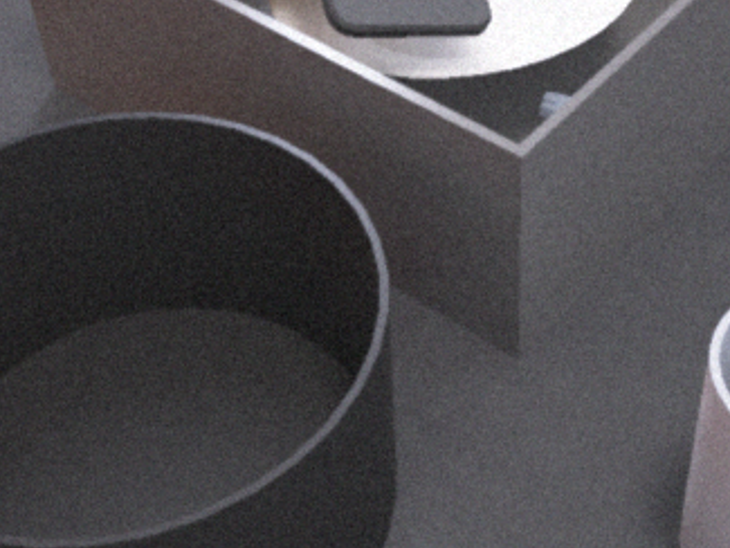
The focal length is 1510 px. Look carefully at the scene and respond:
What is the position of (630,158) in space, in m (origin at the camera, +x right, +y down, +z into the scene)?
(0.113, -0.049, 0.643)

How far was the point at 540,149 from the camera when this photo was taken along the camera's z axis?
22.47 inches

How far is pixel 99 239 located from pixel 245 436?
10.4 cm

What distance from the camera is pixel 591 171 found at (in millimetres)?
618

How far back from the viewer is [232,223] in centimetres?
63.1

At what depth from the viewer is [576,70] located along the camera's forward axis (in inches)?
30.33

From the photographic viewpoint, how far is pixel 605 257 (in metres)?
0.67

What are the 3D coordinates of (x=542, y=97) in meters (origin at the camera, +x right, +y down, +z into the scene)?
(0.089, -0.088, 0.758)

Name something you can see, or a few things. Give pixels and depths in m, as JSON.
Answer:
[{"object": "pot", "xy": [88, 412], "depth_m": 0.642}]

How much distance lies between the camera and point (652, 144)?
65.6 cm

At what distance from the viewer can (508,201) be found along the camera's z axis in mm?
584

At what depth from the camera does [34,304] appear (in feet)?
2.13
